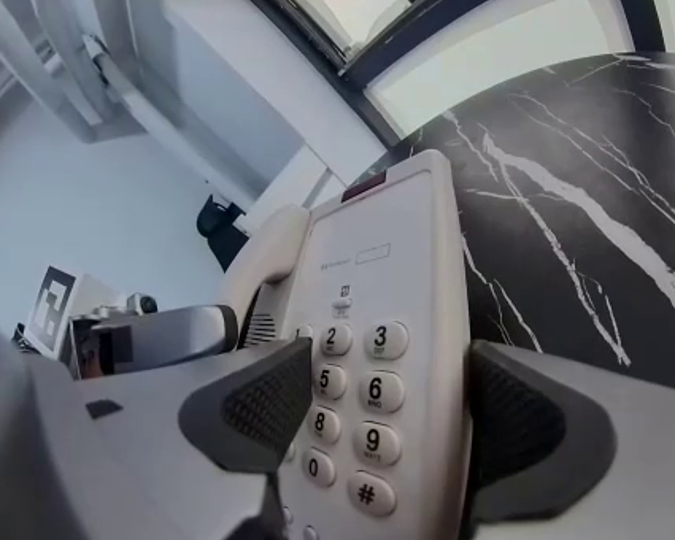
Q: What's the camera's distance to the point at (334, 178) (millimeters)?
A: 745 millimeters
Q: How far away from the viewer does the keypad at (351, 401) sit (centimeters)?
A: 10.3 centimeters
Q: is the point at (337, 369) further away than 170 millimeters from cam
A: no
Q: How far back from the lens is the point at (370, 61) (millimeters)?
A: 622 millimeters
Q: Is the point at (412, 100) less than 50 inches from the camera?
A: yes
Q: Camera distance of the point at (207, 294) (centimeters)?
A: 164.2 centimeters
